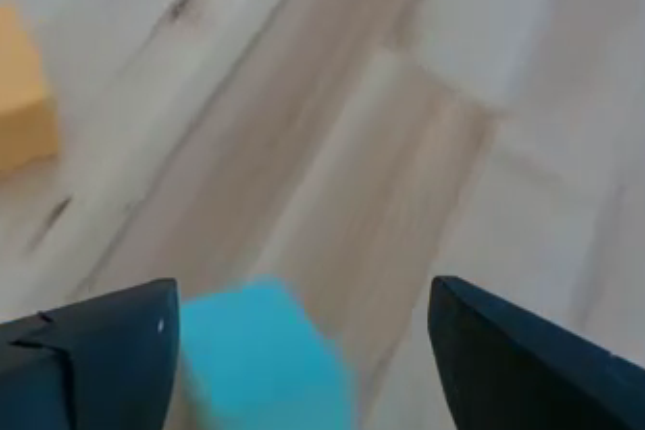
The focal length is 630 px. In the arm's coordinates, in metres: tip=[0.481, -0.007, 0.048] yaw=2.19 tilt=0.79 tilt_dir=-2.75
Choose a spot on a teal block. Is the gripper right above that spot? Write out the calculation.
Teal block: pixel (268, 405)
Spot straight below the gripper: (264, 342)
Error right in the image: about 0.001 m
Error up in the image: about -0.013 m
Image right, in the arm's axes = (cos(yaw), sin(yaw)) = (cos(2.19), sin(2.19)) = (-0.580, 0.814)
Image up, in the arm's axes = (-sin(yaw), cos(yaw)) = (-0.814, -0.580)
Move = error right * image right + error up * image up = 0.001 * (-0.580, 0.814) + (-0.013) * (-0.814, -0.580) = (0.010, 0.008) m
Target = tip + move = (0.481, -0.007) + (0.010, 0.008) = (0.491, 0.001) m
Length of the move = sqrt(0.010^2 + 0.008^2) = 0.013 m
Lined up (within 0.02 m)? 0.013 < 0.02, so yes
